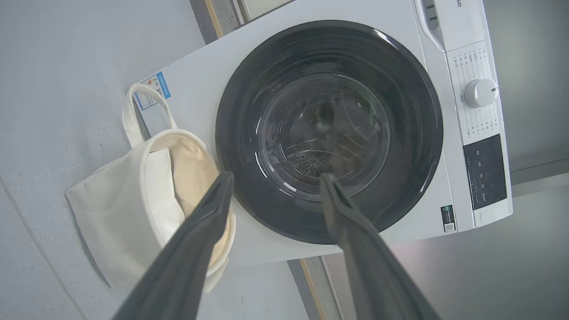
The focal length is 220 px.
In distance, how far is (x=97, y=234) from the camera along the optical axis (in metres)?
0.38

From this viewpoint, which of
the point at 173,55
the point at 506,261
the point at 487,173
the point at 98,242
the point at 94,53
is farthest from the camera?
the point at 506,261

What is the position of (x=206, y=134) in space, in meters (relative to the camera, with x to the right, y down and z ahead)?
(-0.198, -0.051, 0.562)

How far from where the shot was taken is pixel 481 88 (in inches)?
15.94

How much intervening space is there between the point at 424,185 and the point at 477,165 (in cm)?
13.6

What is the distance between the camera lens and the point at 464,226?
48.7 cm

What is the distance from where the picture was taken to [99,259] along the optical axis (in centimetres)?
38.8

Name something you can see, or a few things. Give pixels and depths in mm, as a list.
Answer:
- basket (116,213): 369 mm
- control panel (485,178): 459 mm
- white knob (480,92): 406 mm
- door (413,133): 430 mm

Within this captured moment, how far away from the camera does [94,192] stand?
1.237 ft

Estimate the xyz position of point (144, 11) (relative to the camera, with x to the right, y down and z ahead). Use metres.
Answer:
(-0.516, -0.533, 0.784)

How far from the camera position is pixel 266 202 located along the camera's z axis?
21.01 inches

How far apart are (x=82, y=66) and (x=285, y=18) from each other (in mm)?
505

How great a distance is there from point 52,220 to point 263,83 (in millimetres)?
485

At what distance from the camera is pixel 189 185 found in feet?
1.87

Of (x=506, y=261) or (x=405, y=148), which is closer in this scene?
(x=405, y=148)

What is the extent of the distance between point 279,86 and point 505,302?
1894 mm

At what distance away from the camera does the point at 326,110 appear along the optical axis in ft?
1.65
